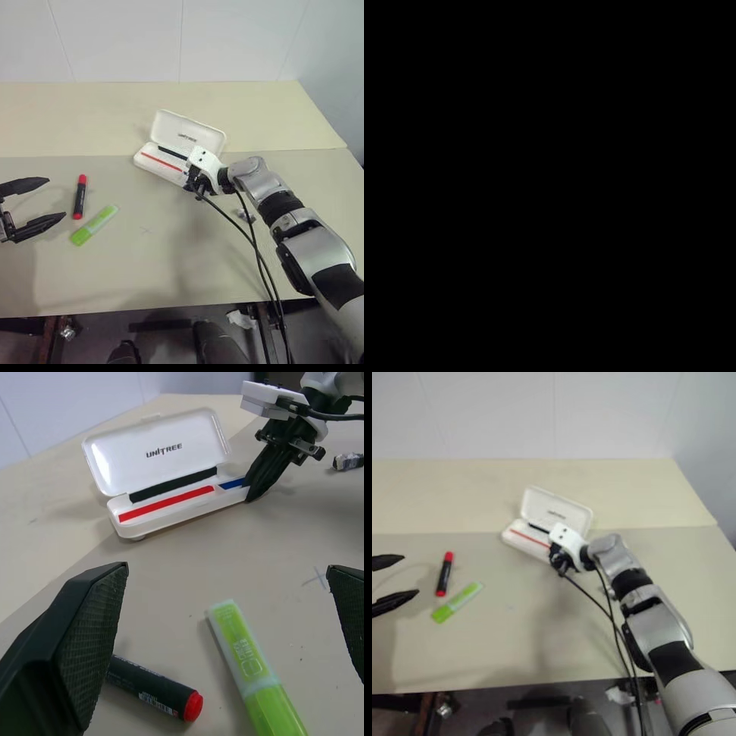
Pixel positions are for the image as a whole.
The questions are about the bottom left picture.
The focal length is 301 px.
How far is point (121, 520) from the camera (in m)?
0.35
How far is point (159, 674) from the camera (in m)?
0.19
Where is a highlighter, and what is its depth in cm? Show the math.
Location: (250, 676)
Edge pixels: (236, 684), (269, 666)
Size in pixels = √((269 - 236)² + (684 - 666)²) = 38 px
Physical size ≈ 2.3 cm
Depth = focal length × physical size / size in pixels = 301 × 2.3 / 38 = 18.2 cm
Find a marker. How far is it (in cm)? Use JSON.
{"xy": [152, 690], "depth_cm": 18.3}
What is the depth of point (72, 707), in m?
0.06
